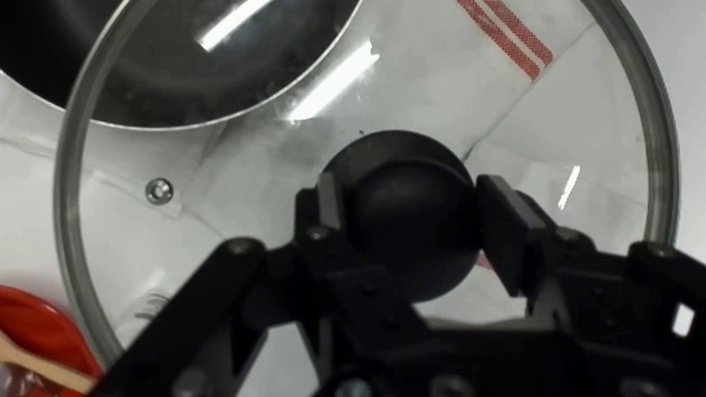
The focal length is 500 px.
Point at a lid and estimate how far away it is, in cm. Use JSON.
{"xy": [462, 57], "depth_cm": 38.6}
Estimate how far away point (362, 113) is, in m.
0.387
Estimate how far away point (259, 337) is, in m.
0.118
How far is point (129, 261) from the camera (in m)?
0.393
